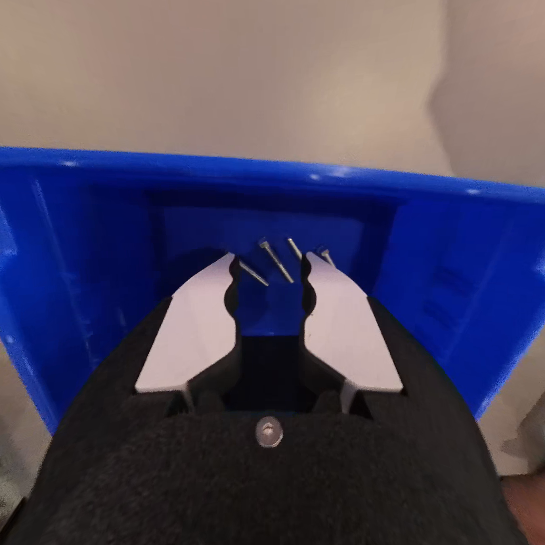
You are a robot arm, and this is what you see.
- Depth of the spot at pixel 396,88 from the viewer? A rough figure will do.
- 15 cm
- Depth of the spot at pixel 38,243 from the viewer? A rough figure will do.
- 8 cm
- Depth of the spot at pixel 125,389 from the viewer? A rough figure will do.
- 6 cm
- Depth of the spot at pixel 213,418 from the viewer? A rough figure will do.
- 5 cm
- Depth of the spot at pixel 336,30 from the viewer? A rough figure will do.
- 13 cm
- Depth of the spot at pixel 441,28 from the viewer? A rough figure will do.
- 14 cm
